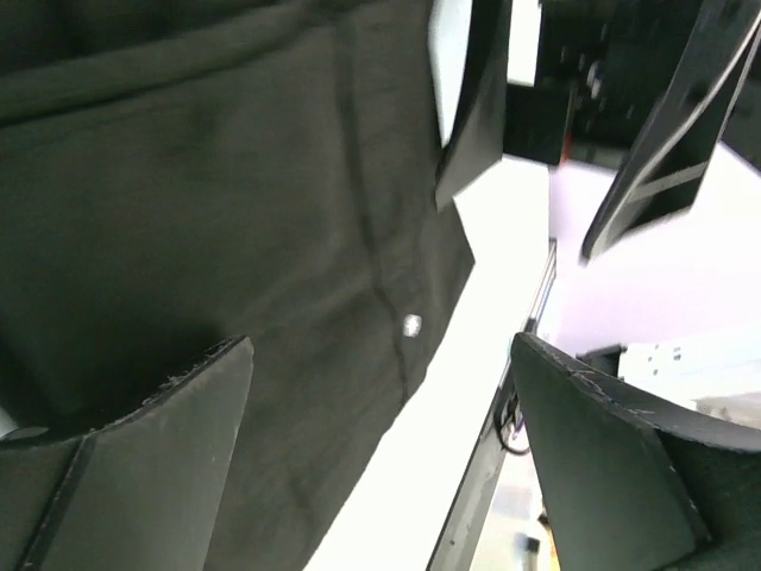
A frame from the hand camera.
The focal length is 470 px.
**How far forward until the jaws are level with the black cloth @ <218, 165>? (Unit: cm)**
Approximately 3.4 cm.

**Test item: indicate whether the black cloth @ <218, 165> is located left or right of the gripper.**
The black cloth @ <218, 165>? left.

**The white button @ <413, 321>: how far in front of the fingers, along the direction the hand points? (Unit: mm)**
About 80 mm.

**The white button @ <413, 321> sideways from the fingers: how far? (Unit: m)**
That's 0.020 m right.

